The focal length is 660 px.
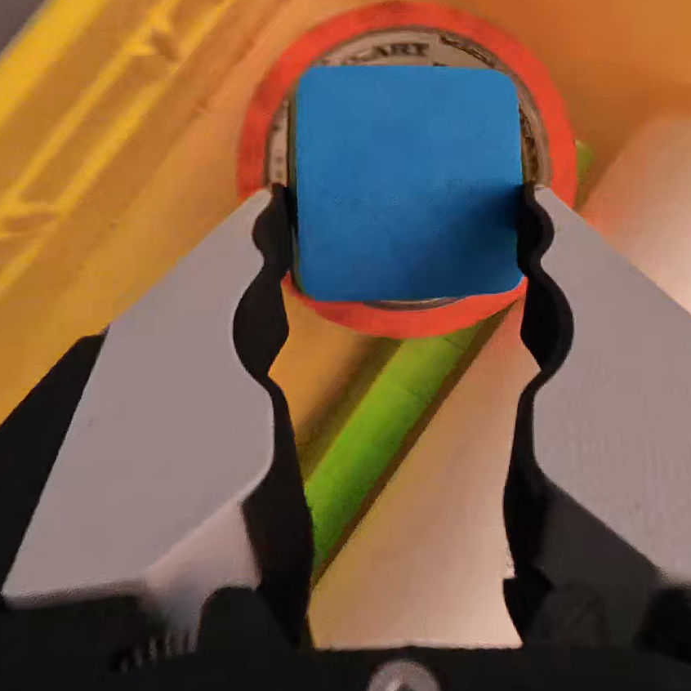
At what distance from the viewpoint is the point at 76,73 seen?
117 millimetres

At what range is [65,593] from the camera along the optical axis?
0.227 ft

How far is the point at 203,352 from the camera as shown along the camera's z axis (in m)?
0.09

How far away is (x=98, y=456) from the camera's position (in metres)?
0.08

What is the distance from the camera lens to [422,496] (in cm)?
19.3

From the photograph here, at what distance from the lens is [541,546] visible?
76 mm

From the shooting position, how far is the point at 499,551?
174 mm

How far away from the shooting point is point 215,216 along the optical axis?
0.692 feet

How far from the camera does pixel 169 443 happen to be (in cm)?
8.1
